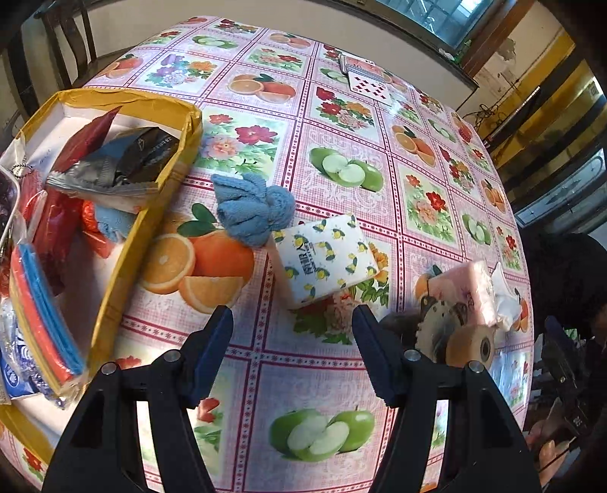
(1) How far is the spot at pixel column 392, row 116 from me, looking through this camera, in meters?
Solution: around 0.322m
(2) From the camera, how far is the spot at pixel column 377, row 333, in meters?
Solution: around 0.089m
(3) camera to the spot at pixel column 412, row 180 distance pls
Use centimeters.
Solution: around 26.4cm
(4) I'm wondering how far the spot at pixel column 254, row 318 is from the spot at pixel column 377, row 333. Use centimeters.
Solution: around 9.3cm
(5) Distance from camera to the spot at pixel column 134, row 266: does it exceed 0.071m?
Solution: yes
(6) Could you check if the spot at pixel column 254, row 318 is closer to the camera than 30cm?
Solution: yes
